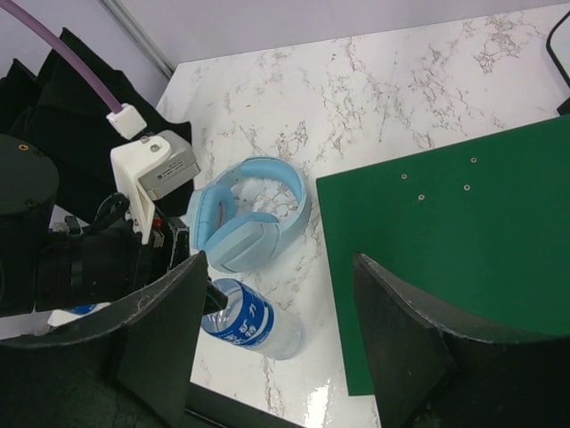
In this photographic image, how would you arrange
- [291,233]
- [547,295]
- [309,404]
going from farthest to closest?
[291,233] > [309,404] > [547,295]

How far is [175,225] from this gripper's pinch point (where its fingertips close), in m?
0.135

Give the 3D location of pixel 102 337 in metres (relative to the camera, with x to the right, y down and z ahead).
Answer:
(-0.035, 0.024, 0.066)

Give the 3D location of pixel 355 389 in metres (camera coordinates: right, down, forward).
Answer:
(0.088, 0.210, 0.418)

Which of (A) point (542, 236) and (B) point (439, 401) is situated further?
(A) point (542, 236)

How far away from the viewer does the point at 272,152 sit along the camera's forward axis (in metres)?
0.658

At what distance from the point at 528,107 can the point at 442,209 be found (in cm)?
23.3

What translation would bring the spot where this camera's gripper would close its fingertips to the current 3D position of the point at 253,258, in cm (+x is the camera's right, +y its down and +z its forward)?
(-4.1, 4.2, 35.4)

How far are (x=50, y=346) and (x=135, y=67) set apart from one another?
3.233 feet

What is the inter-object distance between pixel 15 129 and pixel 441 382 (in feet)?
2.056

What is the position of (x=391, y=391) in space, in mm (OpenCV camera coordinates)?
(30, 49, 96)

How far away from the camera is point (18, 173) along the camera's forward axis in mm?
173

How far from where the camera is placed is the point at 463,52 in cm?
59.0

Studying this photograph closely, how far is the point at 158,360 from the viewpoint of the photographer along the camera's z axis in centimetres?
9.2

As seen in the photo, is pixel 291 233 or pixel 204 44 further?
pixel 204 44

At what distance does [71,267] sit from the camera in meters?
0.226

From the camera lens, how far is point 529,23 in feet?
1.852

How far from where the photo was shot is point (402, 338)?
8.7cm

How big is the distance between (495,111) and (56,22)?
84.6 centimetres

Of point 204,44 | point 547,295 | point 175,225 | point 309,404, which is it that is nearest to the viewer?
point 175,225

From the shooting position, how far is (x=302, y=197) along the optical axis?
0.534 meters

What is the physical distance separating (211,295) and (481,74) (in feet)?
1.785

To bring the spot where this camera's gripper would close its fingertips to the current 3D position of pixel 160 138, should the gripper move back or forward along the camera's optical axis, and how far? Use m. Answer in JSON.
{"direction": "forward", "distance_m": 0.086}

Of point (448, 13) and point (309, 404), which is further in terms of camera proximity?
point (448, 13)

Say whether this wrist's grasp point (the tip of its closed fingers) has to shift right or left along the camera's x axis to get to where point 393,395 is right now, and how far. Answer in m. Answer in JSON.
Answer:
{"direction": "right", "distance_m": 0.032}

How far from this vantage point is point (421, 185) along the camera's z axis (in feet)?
1.438

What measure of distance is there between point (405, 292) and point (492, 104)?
54.7 cm
